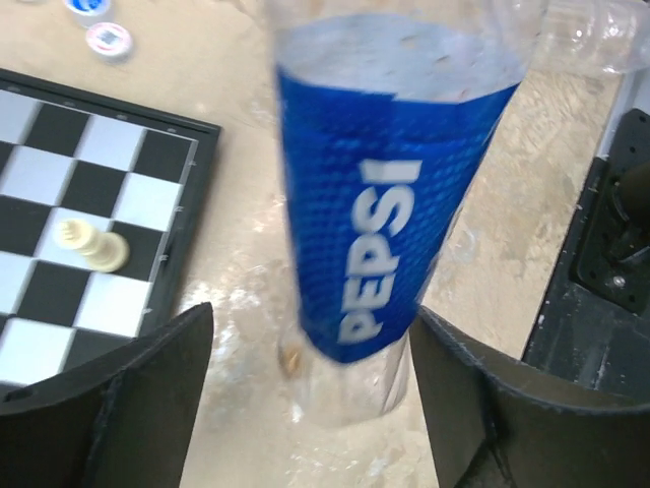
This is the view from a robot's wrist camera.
At what distance from the camera does the surface at (289, 122) appear? Use centimetres.
Answer:
8.0
Find the distance between the Pepsi bottle at (391, 203) and the surface at (285, 369). Use centimetres.
Answer:
22.2
Which of the surface at (622, 118) and the surface at (414, 170) is at the front, depth-wise?
Answer:
surface at (414, 170)
